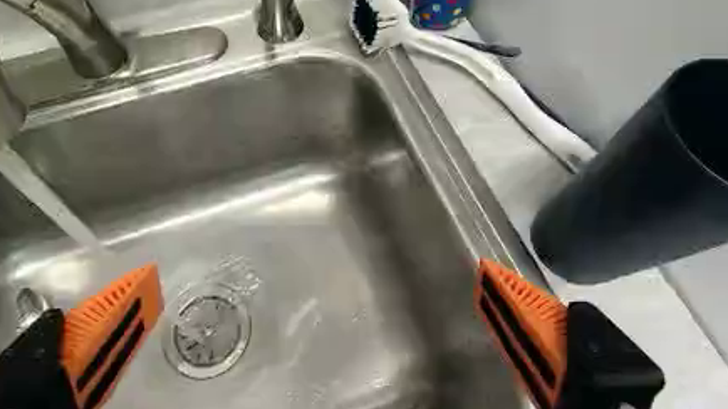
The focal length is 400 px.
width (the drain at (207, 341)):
105 millimetres
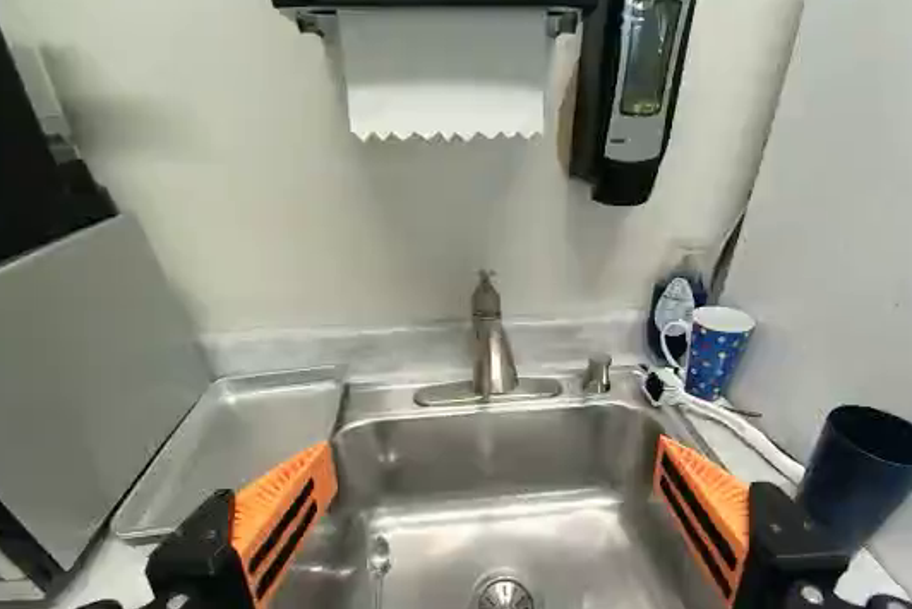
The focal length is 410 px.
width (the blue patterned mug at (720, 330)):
131 millimetres
